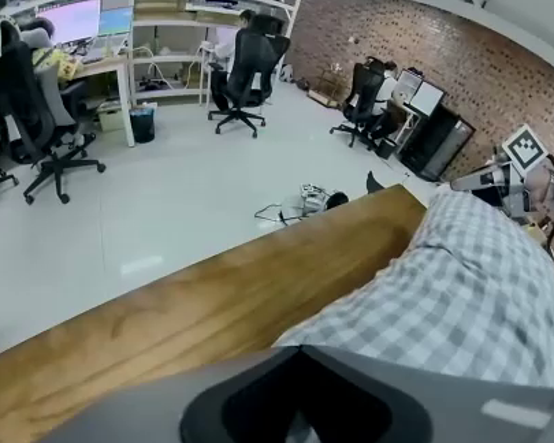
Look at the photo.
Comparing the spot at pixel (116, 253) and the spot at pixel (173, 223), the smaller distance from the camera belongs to the spot at pixel (116, 253).
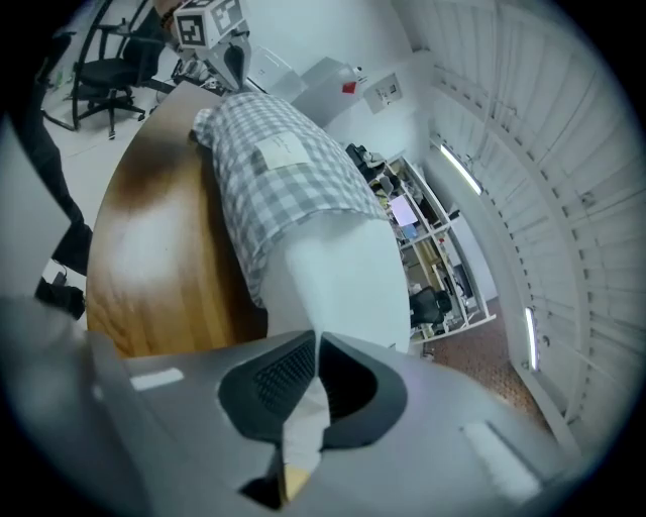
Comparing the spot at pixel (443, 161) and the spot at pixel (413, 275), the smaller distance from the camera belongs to the spot at pixel (443, 161).
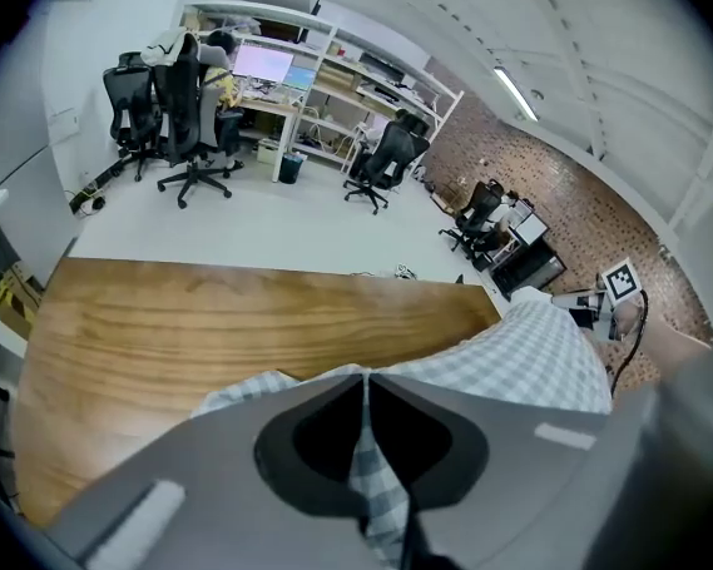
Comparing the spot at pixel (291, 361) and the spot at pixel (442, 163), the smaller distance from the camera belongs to the spot at pixel (291, 361).
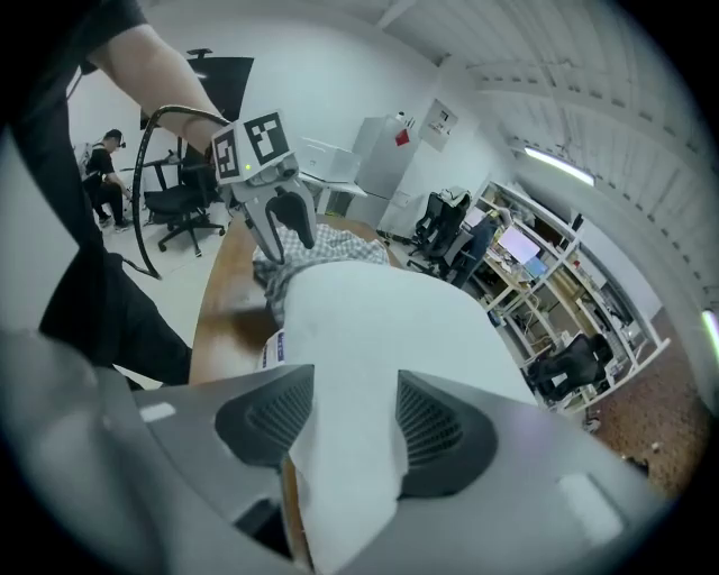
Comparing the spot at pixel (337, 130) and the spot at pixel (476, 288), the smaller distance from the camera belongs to the spot at pixel (337, 130).
